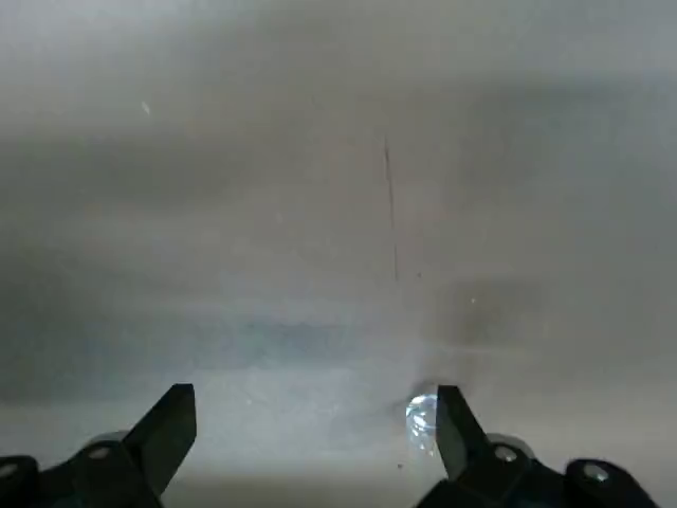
i need the depth for the spot at pixel (129, 327) Answer: Roughly 18.6 centimeters.
I'm wondering how far the spot at pixel (129, 327) is from the spot at pixel (550, 106). Answer: Roughly 19.1 centimeters.
How far away does the spot at pixel (639, 167) sit from the point where this was shot? Answer: Roughly 14.1 centimeters.
Which has the lower depth value, the spot at pixel (556, 432) or the spot at pixel (470, 43)? Answer: The spot at pixel (470, 43).
